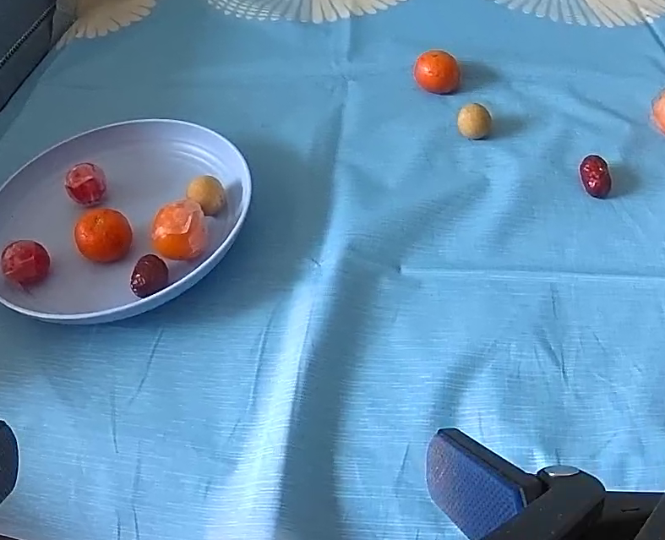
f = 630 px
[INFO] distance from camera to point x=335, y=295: 36.6 centimetres
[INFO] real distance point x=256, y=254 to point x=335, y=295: 6.7 centimetres
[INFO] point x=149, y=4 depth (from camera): 67.3 centimetres
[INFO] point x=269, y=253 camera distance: 40.2 centimetres
